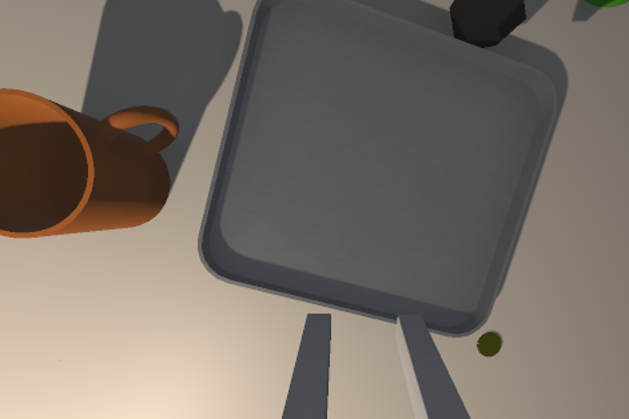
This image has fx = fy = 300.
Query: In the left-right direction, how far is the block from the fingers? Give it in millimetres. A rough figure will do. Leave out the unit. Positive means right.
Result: 99
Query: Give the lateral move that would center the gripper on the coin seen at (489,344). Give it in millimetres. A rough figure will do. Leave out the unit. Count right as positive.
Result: 134
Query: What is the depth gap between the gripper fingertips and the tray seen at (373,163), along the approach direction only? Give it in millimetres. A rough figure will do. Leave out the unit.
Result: 170
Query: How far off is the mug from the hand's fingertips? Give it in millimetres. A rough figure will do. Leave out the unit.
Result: 267
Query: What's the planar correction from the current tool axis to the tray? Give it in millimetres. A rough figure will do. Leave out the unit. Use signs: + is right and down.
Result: (19, -39)
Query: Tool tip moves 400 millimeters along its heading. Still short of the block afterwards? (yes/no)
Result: No.
